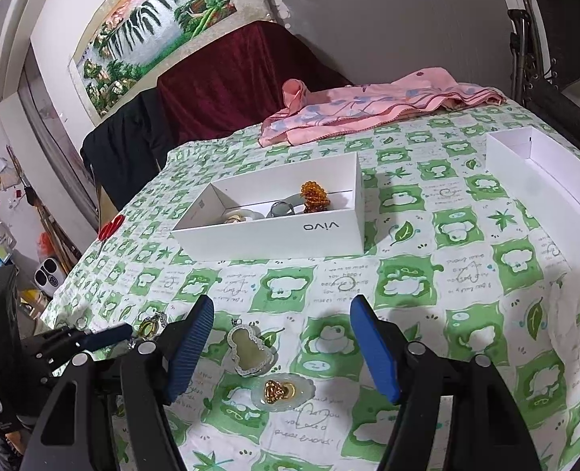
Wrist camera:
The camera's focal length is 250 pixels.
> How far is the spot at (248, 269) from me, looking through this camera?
21.9 cm
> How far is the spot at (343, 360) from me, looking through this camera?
13.0 cm
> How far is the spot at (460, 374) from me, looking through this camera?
6.2 cm
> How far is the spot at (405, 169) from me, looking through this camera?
25.3 cm
